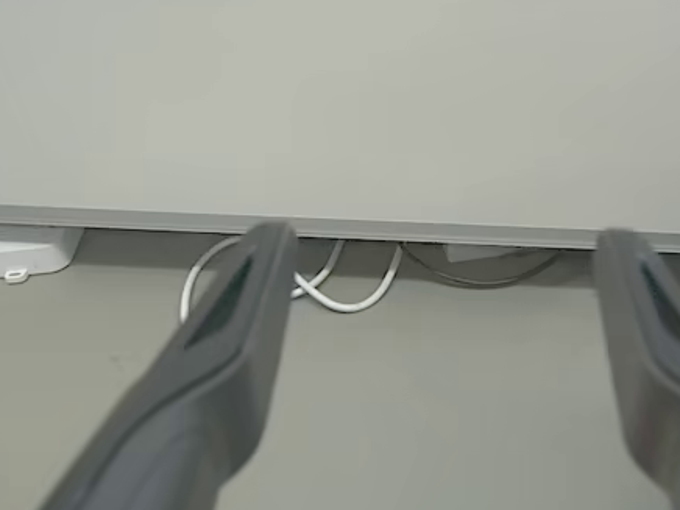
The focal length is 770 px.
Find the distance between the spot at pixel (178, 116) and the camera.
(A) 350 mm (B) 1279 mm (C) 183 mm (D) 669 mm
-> D
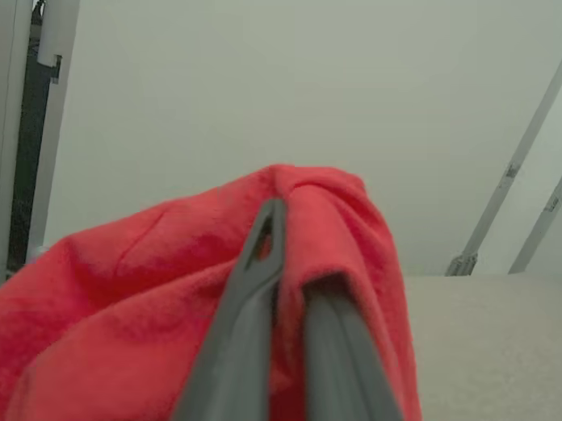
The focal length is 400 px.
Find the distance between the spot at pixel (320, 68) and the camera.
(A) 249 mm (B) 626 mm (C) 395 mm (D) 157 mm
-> B
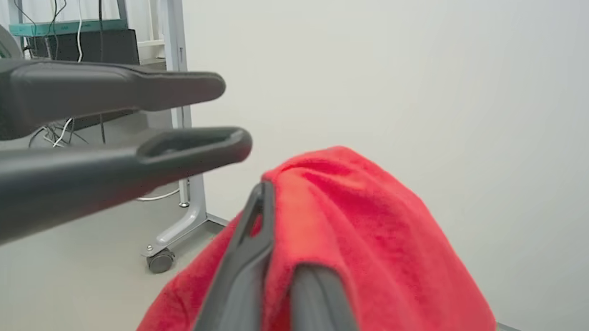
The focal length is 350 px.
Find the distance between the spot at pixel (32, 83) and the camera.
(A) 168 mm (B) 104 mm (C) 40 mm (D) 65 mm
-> B
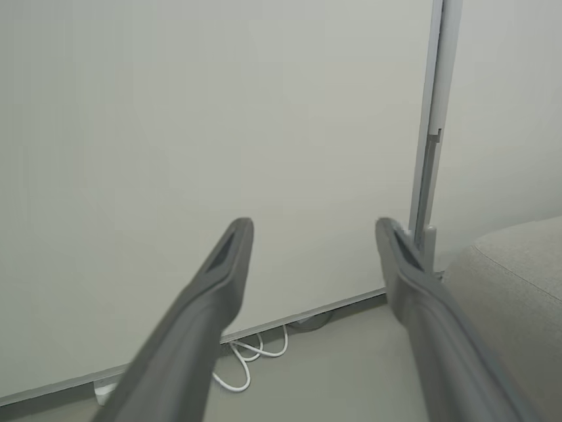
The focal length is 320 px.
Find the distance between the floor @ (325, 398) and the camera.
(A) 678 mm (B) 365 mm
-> A
